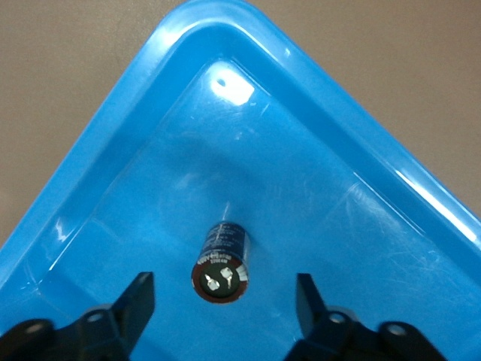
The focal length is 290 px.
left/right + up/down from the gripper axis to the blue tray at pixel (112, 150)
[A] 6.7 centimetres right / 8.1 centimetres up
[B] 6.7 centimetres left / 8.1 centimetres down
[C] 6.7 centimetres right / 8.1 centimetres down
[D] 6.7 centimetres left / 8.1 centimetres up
[D]
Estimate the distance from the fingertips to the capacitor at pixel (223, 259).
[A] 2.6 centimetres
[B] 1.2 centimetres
[A]
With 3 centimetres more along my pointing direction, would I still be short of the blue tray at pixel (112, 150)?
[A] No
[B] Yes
[A]
